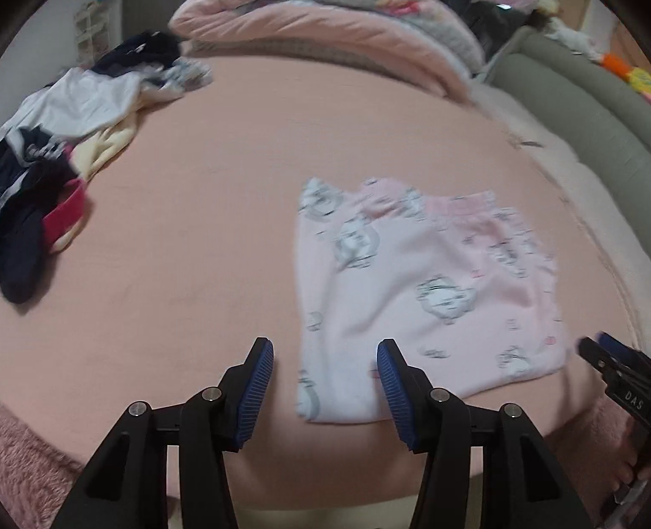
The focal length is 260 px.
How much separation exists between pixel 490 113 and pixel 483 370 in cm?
75.4

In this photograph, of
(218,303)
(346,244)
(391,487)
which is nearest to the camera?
(391,487)

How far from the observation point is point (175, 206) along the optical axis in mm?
160

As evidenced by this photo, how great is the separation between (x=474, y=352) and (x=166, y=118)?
37.9 centimetres

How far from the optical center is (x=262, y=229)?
0.159 metres

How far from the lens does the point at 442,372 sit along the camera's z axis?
4.80 inches

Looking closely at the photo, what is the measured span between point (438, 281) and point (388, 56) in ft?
2.226

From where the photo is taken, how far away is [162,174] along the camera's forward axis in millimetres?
177

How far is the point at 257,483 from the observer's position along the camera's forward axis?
81 millimetres

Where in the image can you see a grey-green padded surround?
(580, 113)

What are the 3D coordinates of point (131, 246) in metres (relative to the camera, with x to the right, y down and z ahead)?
(-0.127, -0.013, 0.136)

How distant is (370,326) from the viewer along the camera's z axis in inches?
5.18

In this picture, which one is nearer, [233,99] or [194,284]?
[194,284]

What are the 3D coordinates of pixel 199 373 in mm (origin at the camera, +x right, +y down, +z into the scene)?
(-59, 51, 105)

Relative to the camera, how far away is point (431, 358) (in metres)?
0.126

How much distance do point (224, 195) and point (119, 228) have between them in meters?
0.083

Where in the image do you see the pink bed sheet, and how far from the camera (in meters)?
[190, 224], 0.152 meters

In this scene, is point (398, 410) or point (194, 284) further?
point (194, 284)

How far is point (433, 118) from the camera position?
1.153 feet
